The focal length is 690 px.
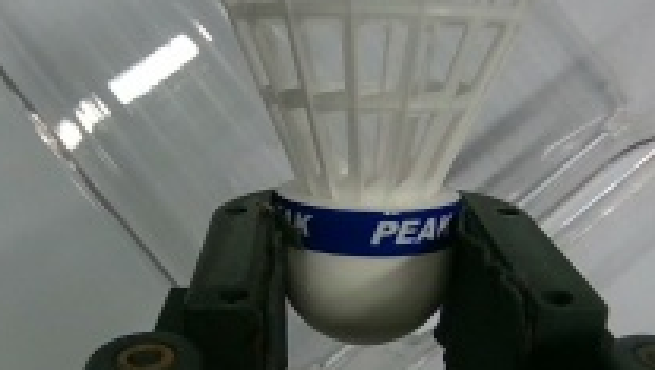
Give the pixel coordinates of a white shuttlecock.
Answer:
[368,86]

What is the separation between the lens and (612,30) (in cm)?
24.5

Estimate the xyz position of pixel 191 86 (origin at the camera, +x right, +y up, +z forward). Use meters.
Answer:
(-0.045, 0.032, 0.228)

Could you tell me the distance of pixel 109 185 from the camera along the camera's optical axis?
0.221m

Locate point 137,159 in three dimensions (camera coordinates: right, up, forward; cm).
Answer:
(-6.2, 0.8, 22.3)

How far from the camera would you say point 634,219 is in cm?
23.6

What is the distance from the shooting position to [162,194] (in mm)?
222

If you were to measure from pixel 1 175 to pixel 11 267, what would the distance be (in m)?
0.030

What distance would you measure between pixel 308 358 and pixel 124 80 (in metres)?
0.109

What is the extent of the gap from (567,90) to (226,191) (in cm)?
12.1

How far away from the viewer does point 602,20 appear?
0.245m

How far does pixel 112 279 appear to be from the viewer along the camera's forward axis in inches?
8.56

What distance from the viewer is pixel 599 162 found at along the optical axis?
0.237 meters

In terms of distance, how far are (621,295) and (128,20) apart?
188 mm

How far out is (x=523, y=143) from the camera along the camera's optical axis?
0.773ft
